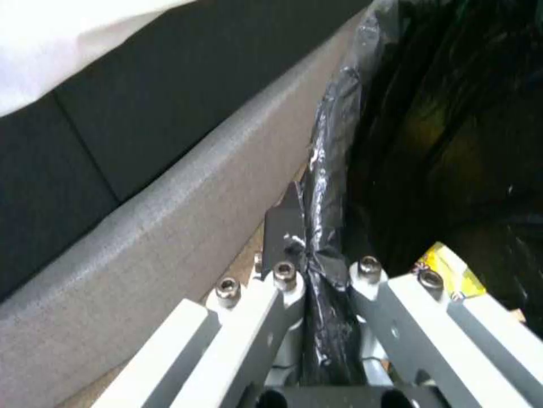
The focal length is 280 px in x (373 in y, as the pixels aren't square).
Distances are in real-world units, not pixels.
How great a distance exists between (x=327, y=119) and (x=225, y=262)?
383 mm

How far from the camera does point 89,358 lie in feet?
1.206

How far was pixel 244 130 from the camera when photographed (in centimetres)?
38.8

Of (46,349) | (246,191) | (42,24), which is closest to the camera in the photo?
(42,24)

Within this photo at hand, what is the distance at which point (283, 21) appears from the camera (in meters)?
0.386

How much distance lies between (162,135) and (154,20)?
0.310ft

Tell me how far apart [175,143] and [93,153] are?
0.091 m

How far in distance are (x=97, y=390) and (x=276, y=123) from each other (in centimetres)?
41.1

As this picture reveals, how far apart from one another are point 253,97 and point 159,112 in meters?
0.148

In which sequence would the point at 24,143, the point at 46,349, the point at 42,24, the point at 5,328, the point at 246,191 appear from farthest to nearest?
the point at 246,191 → the point at 46,349 → the point at 5,328 → the point at 24,143 → the point at 42,24

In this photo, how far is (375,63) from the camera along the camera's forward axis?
0.399 feet

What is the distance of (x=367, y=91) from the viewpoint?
122 millimetres

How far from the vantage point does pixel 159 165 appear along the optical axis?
1.099 ft

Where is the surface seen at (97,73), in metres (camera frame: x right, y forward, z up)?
(-0.159, 0.245, 0.092)

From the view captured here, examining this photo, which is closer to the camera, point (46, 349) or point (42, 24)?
point (42, 24)

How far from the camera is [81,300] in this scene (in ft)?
1.017

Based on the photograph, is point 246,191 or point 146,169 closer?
point 146,169

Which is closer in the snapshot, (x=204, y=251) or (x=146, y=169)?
(x=146, y=169)

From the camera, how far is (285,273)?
98mm

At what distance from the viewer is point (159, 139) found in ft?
1.050

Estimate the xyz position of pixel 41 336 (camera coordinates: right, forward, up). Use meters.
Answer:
(-0.258, 0.303, -0.108)

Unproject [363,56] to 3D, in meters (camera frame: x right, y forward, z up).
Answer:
(0.041, 0.120, 0.050)

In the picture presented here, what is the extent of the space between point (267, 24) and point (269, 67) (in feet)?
0.155
